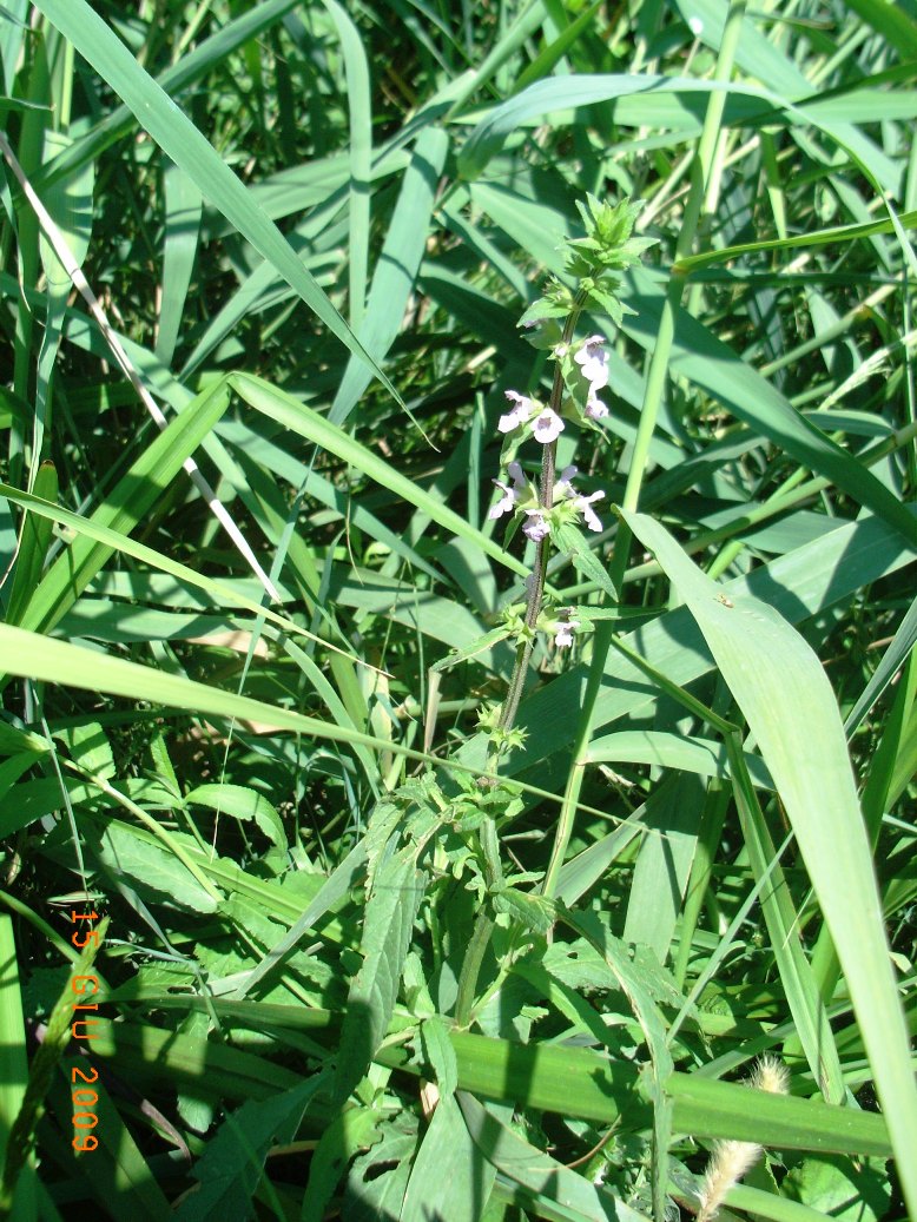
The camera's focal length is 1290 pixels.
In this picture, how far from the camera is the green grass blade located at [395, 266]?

Roughly 59.2cm

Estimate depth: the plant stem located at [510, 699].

Roughly 44.9cm

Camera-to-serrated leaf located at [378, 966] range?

Roughly 41.5cm

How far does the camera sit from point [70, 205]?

Roughly 57.9cm

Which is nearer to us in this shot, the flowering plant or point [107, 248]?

The flowering plant

